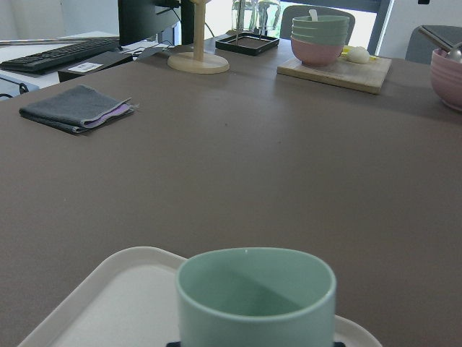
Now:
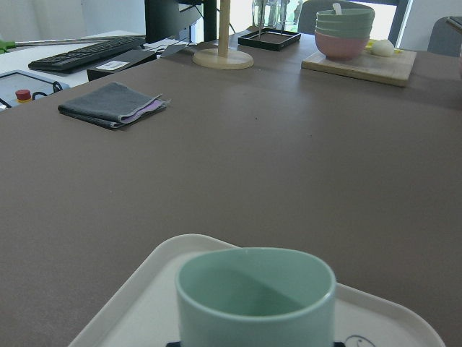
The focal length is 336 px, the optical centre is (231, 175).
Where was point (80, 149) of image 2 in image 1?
[38, 154]
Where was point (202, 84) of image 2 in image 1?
[174, 88]
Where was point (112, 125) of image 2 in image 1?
[74, 130]
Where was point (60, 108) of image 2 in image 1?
[21, 111]
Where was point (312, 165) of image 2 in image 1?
[278, 173]
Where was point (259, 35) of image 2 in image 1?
[237, 40]
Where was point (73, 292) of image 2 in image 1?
[11, 310]
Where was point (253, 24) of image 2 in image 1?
[231, 29]
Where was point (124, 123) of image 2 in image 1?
[87, 127]
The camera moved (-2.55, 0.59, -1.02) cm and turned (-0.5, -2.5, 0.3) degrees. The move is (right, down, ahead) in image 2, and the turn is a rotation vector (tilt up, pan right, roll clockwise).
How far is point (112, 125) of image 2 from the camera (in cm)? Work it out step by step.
In image 1: (74, 130)
Lens distortion: small
With the camera's turn undone = (74, 130) rotated by (0.5, 2.5, -0.3) degrees = (91, 129)
Shift in x = 91 - 112 = -21 px
Pixels from centre = 91 - 231 = -140 px
Depth = (focal length × move right - pixels from centre × move ahead) / shift = (336 × (-2.55) - (-140) × (-1.02)) / (-21) = (-856.8 - 142.8) / (-21) = -999.6 / (-21) = 47.6 cm
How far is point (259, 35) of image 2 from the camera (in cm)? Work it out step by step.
In image 1: (237, 40)
Lens distortion: small
With the camera's turn undone = (237, 40) rotated by (0.5, 2.5, -0.3) degrees = (251, 36)
Shift in x = 251 - 259 = -8 px, too small to triangulate
Depth ≈ 100.5 cm
